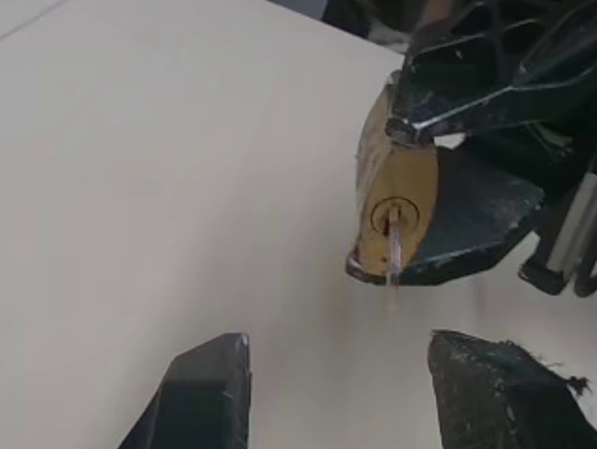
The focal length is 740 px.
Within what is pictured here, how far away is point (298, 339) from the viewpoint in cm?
30.6

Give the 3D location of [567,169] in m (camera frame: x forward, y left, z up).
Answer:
(0.171, -0.061, 0.012)

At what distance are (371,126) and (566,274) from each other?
0.081 metres

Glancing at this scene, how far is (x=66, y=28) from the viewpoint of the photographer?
48.1 centimetres

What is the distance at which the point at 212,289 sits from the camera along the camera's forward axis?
0.315 m

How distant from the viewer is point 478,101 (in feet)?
0.375

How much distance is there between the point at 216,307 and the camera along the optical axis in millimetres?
306

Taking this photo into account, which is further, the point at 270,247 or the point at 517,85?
the point at 270,247

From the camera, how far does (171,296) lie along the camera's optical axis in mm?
303

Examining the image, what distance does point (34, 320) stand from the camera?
26.8 centimetres

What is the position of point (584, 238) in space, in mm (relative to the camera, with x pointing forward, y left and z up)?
(179, -69, -4)

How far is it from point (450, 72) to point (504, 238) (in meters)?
0.038

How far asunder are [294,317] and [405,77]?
0.210 metres

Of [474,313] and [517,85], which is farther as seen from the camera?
[474,313]

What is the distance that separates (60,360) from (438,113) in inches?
7.51

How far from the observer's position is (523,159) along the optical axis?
16.7 centimetres

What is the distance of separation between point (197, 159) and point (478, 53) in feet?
0.936

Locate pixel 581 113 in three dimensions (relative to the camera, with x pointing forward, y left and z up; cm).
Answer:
(16.3, -6.1, 2.4)

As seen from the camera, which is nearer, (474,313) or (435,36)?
(435,36)

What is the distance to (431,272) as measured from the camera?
0.136 metres

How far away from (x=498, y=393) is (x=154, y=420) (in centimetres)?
3.6
